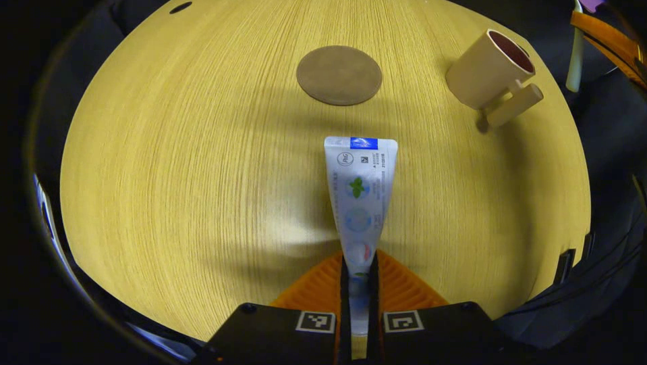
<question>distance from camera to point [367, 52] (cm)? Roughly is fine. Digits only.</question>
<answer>20</answer>
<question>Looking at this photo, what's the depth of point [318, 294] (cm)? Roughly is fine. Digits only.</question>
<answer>10</answer>
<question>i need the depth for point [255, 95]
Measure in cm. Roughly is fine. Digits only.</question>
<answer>18</answer>
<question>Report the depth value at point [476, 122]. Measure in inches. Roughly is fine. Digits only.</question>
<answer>8</answer>
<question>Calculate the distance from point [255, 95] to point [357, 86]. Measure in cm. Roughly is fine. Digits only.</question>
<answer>10</answer>
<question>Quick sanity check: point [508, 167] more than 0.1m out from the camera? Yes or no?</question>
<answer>Yes.</answer>
